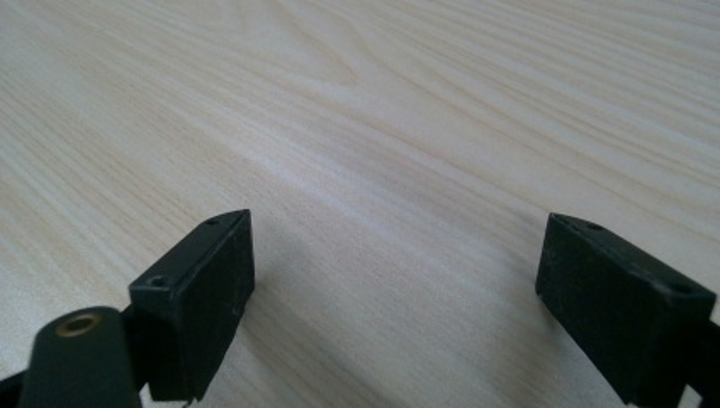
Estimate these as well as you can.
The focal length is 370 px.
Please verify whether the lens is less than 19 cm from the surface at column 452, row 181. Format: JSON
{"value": true}
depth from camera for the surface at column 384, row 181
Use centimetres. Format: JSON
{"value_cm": 12.0}
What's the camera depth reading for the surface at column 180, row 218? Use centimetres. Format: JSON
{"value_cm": 11.3}
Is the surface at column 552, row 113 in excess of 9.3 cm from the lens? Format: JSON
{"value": true}
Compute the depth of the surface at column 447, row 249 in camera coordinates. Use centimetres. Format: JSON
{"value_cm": 10.9}
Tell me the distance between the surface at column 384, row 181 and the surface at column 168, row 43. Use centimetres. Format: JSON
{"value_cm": 10.9}
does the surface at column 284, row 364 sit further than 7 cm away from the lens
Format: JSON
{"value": true}
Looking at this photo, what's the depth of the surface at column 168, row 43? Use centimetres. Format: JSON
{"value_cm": 15.1}
